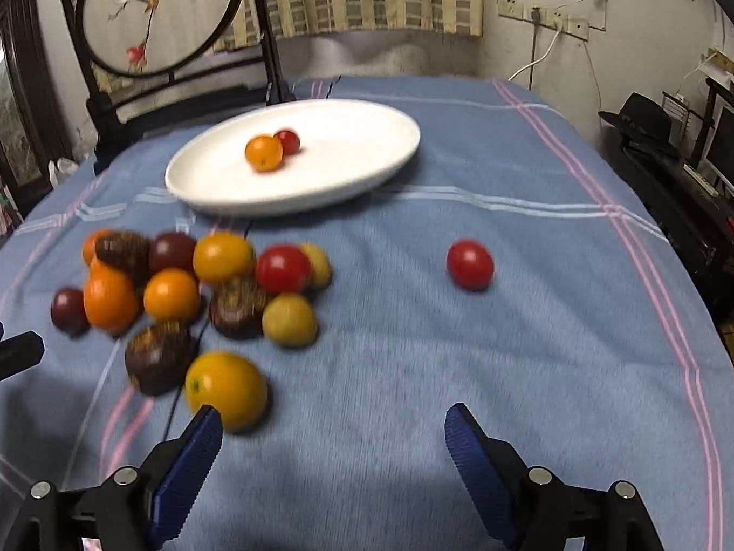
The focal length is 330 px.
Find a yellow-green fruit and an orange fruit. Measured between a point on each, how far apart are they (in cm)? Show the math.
Yellow-green fruit: at (289, 321), depth ≈ 16.7 cm
Orange fruit: at (172, 297), depth ≈ 18.2 cm
Offset in the image plane ≈ 7.6 cm
Depth offset = 18.2 − 16.7 = 1.5 cm
Straight-line distance = √(offset in the image plane² + depth offset²) = √(7.6² + 1.5²) = 7.7 cm
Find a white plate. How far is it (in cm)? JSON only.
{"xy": [355, 145], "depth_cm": 32.2}
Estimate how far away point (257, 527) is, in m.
0.12
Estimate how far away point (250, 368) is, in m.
0.14
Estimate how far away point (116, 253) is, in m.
0.18
